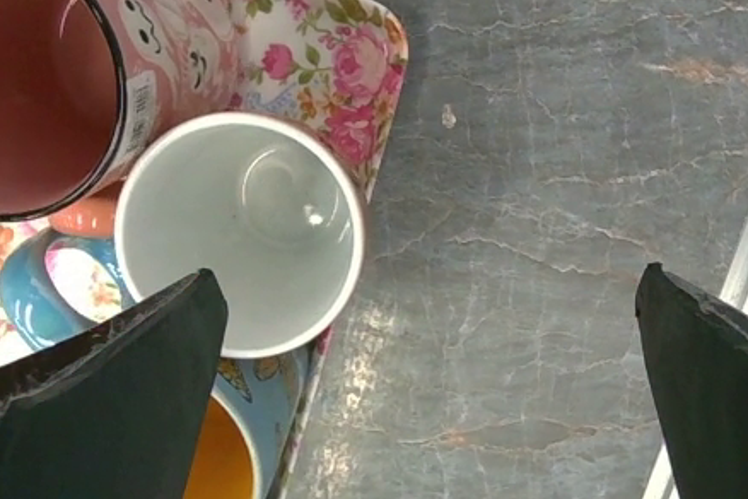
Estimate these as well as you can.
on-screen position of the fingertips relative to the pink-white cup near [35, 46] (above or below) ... below
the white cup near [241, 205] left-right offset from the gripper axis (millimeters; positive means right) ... -84
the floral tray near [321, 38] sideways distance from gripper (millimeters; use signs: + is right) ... -50
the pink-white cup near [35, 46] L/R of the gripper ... left
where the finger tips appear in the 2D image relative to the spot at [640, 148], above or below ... below
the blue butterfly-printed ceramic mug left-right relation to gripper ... left
